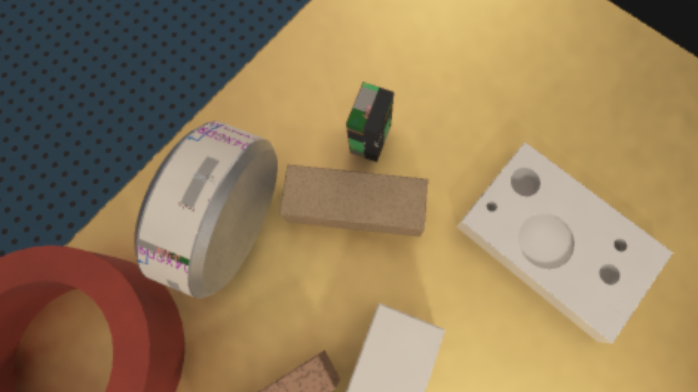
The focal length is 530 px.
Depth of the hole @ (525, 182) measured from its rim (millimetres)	12
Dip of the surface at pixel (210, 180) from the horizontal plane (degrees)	11
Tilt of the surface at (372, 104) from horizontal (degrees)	0
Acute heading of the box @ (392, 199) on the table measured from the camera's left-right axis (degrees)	7
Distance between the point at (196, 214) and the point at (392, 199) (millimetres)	105
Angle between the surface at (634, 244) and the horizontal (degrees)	1
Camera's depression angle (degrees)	77
